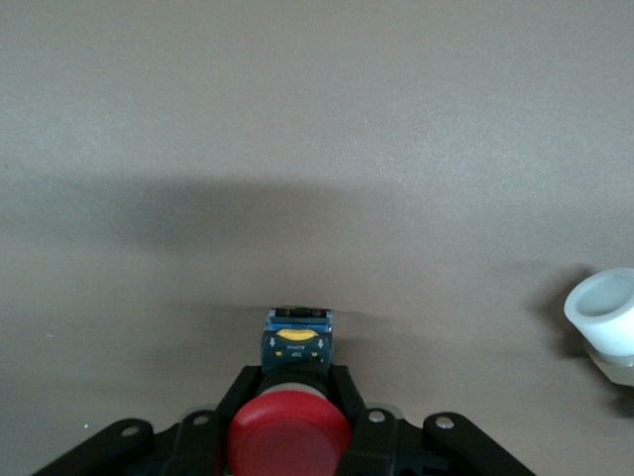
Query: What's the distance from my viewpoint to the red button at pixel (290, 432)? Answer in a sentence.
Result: I'd estimate 110 millimeters.
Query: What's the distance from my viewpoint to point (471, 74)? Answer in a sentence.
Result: I'd estimate 168 millimeters.
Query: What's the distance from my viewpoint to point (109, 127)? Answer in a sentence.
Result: I'd estimate 175 millimeters.
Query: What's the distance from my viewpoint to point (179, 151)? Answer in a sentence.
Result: I'd estimate 176 millimeters.
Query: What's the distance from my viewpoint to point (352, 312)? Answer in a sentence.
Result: I'd estimate 185 millimeters.
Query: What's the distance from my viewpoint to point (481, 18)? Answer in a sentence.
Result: I'd estimate 164 millimeters.
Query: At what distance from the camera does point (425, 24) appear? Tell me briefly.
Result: About 165 millimeters from the camera.
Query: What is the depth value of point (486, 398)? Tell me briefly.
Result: Roughly 190 millimeters.
